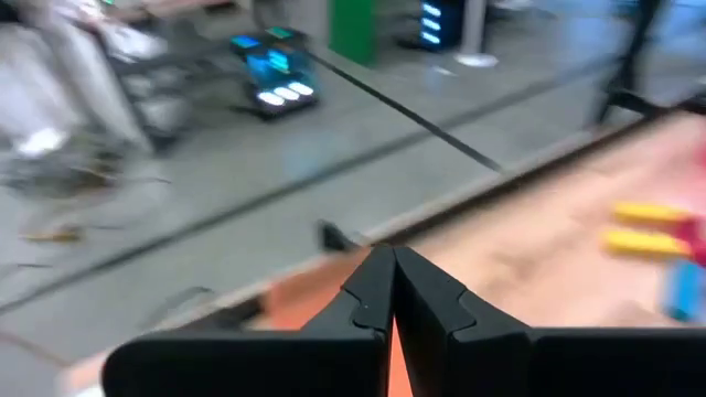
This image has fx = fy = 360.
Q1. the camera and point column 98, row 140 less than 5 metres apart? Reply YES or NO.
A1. YES

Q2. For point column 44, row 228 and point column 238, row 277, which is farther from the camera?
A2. point column 44, row 228

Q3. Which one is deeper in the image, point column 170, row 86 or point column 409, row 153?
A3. point column 170, row 86

